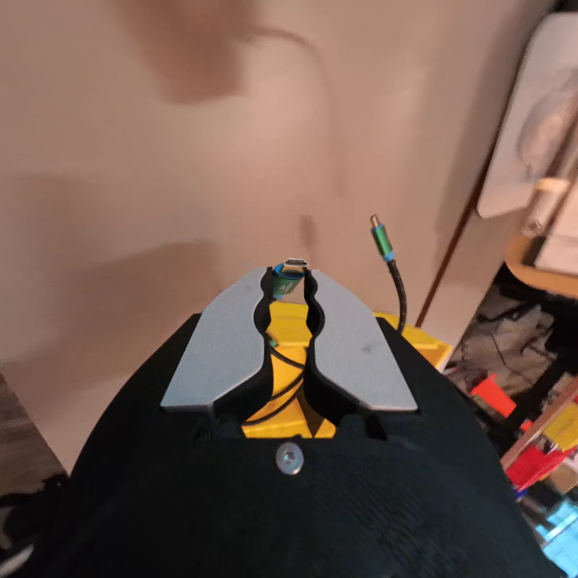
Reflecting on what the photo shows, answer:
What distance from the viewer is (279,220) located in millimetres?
274

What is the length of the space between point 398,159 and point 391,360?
29.6 cm

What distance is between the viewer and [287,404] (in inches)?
15.18

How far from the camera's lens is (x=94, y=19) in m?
0.160

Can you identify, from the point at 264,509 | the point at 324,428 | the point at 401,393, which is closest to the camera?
the point at 264,509

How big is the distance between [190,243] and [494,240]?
512 mm

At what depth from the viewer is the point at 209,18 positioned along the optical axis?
17.8 cm

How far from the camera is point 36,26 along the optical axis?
153 millimetres

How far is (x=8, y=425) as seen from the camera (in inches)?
41.84

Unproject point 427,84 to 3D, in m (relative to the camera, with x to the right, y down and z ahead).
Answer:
(0.148, -0.219, 0.260)

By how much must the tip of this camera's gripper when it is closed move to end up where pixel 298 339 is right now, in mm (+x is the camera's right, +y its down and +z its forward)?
(9, 57, 89)

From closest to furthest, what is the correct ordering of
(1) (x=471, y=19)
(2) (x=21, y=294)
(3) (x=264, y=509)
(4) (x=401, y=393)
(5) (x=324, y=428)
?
(3) (x=264, y=509) → (4) (x=401, y=393) → (2) (x=21, y=294) → (1) (x=471, y=19) → (5) (x=324, y=428)

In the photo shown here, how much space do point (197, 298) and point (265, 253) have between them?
9.6 cm

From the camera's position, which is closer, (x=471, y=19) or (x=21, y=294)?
(x=21, y=294)

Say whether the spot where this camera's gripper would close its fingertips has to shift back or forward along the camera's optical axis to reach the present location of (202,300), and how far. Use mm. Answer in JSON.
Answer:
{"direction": "forward", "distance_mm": 142}

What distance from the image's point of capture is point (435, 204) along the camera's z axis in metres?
0.346

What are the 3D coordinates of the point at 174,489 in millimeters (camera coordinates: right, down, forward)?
(-21, 38, 45)

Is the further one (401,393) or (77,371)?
(77,371)

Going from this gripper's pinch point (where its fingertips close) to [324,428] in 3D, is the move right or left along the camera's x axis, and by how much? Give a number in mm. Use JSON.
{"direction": "right", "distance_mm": 58}

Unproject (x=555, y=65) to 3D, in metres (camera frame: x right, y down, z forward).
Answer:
(0.331, -0.278, 0.301)

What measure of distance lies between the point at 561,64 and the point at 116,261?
57.2 centimetres

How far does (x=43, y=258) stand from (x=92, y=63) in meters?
0.158

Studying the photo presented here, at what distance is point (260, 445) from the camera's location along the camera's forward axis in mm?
52

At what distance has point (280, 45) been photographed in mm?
200

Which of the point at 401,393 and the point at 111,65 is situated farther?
the point at 111,65

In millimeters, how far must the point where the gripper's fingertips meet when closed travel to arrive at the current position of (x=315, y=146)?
176

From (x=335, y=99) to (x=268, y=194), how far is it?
109 mm
